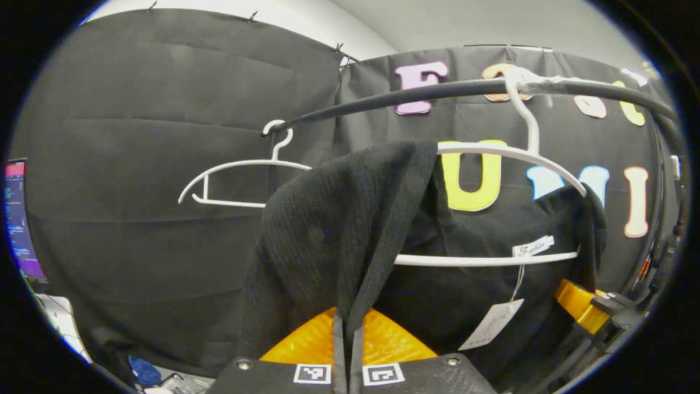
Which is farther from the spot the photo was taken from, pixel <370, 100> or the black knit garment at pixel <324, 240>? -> pixel <370, 100>
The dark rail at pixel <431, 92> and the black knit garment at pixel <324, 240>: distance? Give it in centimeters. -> around 21.4 centimeters
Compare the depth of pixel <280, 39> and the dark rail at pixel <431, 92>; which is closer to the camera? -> the dark rail at pixel <431, 92>
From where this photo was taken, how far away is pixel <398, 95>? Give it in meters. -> around 0.247 meters
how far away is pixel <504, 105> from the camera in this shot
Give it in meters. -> around 0.752 meters
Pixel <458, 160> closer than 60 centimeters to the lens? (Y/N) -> N
